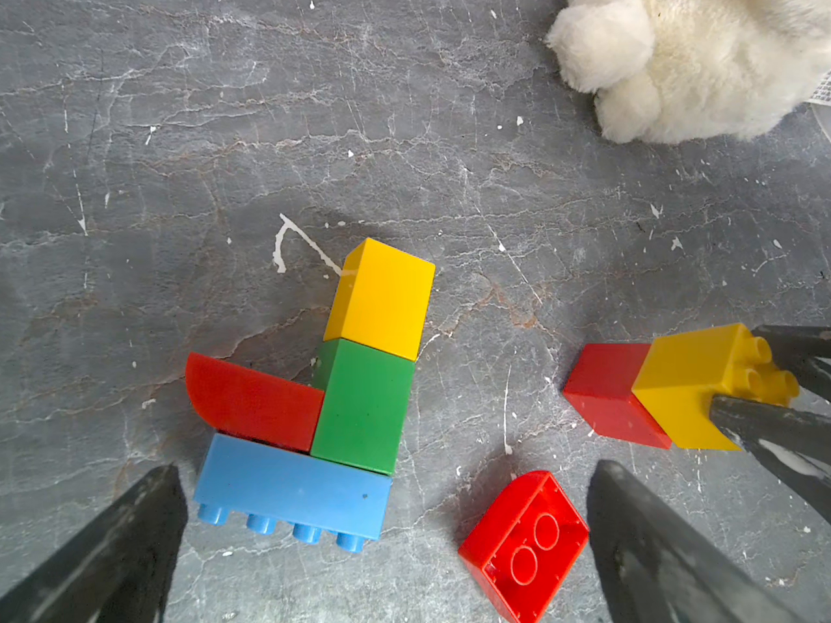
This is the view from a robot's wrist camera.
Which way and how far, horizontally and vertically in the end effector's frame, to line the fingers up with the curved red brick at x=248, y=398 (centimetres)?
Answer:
Move 4.6 cm left and 2.0 cm down.
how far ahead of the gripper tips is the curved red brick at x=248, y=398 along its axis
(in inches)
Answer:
Roughly 1.8 in.
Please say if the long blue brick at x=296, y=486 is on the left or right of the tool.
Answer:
For the long blue brick at x=296, y=486, it's left.
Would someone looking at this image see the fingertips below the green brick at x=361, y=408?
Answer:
Yep.
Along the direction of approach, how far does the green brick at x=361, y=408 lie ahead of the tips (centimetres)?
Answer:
5.5 cm ahead.
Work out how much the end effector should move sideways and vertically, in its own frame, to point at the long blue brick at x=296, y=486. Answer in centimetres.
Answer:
Go 3.0 cm left and 4.4 cm down.
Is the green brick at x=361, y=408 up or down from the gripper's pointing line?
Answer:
Go down.
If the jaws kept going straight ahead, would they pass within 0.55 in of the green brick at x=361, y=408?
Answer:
nope
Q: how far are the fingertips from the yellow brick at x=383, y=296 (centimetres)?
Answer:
8.3 cm.
